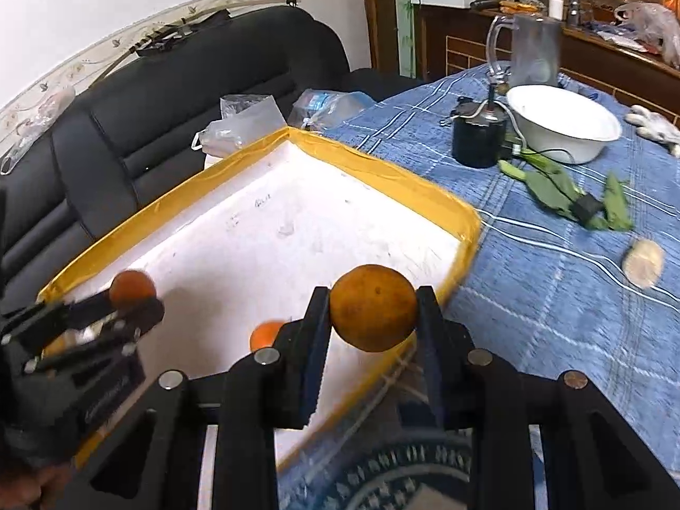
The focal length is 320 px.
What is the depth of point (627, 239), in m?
0.211
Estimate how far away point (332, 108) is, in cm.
77.2
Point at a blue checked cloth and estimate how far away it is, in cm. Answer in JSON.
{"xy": [545, 296], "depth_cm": 19.3}
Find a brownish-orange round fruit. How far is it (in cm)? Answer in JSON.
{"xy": [370, 301], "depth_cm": 9.9}
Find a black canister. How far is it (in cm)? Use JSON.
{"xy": [478, 126], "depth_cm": 27.5}
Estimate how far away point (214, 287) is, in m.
0.209
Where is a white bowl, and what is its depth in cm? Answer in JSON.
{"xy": [580, 138], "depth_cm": 25.1}
